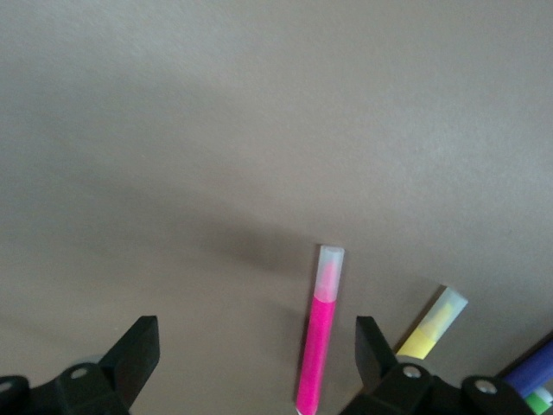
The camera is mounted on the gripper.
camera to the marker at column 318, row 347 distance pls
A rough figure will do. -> Close to 23cm.
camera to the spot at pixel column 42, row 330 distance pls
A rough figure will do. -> Close to 25cm.
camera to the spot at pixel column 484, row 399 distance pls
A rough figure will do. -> Close to 9cm.
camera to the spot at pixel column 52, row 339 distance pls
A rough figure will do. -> Close to 25cm.
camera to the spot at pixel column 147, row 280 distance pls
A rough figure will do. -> Close to 24cm.
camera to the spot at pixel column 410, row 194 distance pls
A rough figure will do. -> Close to 22cm.
